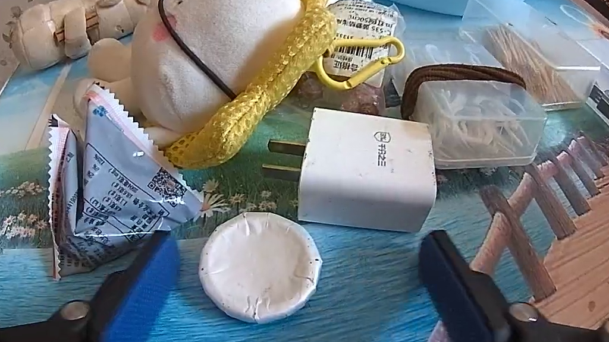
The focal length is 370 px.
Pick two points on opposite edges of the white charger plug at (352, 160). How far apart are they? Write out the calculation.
Actual span ≈ 4.0 cm
Endpoints: (344, 225), (358, 113)
Span in pixels = √((358 − 344)² + (225 − 113)²) = 113 px
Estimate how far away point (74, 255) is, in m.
0.107
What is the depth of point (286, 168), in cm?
15.0
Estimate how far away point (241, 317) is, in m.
0.099
